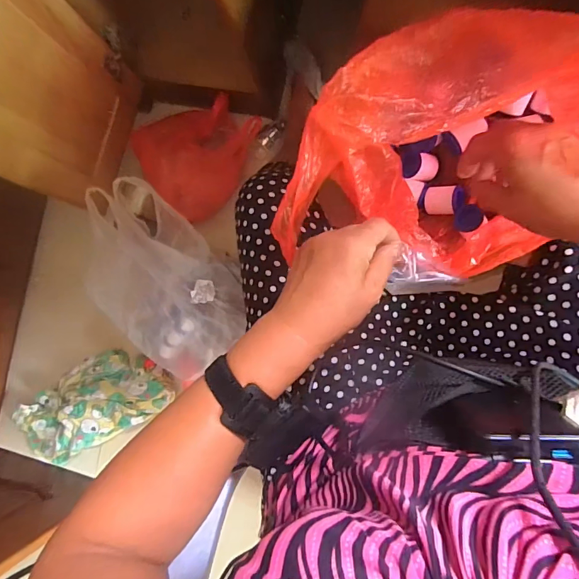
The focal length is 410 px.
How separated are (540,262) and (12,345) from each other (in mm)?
1363

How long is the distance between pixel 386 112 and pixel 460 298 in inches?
10.58

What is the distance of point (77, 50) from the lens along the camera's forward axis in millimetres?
734

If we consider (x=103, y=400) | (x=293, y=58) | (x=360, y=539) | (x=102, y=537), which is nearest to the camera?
(x=360, y=539)

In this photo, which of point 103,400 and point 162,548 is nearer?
point 162,548

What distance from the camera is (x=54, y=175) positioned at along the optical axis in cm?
80.0

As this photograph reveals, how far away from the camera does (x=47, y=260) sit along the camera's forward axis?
119.4cm

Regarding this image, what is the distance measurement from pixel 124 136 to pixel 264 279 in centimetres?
71.1

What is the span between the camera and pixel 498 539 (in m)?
0.195

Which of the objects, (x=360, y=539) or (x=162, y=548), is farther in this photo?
(x=162, y=548)

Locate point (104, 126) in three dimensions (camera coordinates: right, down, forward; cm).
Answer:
(-39.8, -35.2, 87.6)

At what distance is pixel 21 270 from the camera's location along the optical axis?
1.194 meters

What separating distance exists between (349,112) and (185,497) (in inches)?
12.10

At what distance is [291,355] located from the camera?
1.010ft

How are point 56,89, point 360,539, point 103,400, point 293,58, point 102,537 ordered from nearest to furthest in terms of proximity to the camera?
point 360,539
point 102,537
point 56,89
point 293,58
point 103,400

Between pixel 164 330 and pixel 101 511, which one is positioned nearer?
pixel 101 511

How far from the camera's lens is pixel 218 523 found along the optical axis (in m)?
0.380

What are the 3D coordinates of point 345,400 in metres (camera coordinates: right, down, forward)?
(0.056, 0.111, 0.408)

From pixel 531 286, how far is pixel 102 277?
71.3 centimetres

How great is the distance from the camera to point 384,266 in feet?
1.098

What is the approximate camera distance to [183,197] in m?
0.886

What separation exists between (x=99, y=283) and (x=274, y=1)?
2.160ft

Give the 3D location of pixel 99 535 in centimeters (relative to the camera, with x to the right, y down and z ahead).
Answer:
(-12.0, 15.6, 26.3)
